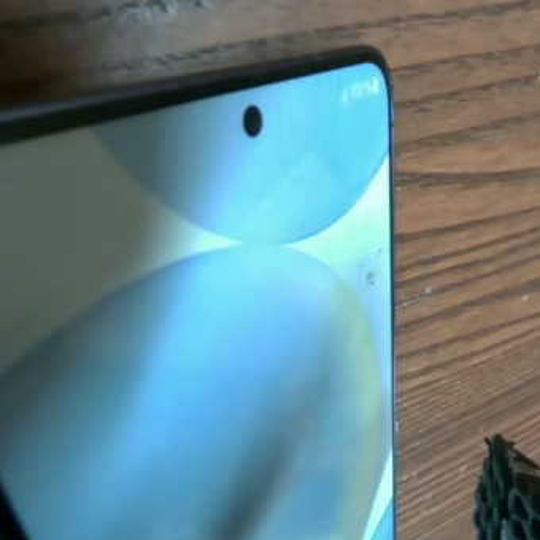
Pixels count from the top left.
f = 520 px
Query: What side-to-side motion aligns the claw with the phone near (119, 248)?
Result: Left: 2.7 centimeters.
